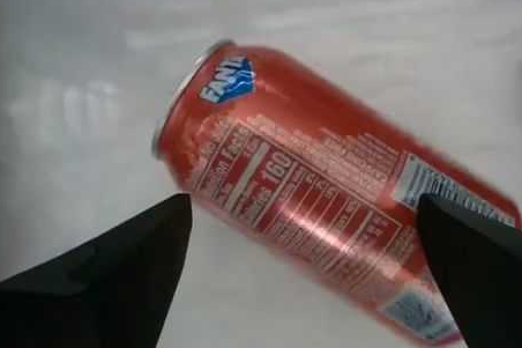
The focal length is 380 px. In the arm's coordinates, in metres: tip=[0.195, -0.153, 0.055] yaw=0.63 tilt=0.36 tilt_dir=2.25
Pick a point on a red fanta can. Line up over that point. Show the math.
Red fanta can: pixel (328, 187)
Where the gripper would land: (303, 209)
Gap right in the picture ≈ 0.008 m
Gap up in the picture ≈ 0.007 m
Picture right, in the arm's axes = (cos(yaw), sin(yaw)) = (cos(0.63), sin(0.63)) = (0.808, 0.589)
Picture up, in the arm's axes = (-sin(yaw), cos(yaw)) = (-0.589, 0.808)
Move = gap right × picture right + gap up × picture up = 0.008 × (0.808, 0.589) + 0.007 × (-0.589, 0.808) = (0.002, 0.010) m
Goal = tip + move = (0.195, -0.153) + (0.002, 0.010) = (0.197, -0.143) m
Length of the move = √(0.002² + 0.010²) = 0.010 m
Lined up before the move (within 0.02 m)? 0.010 < 0.02, so yes
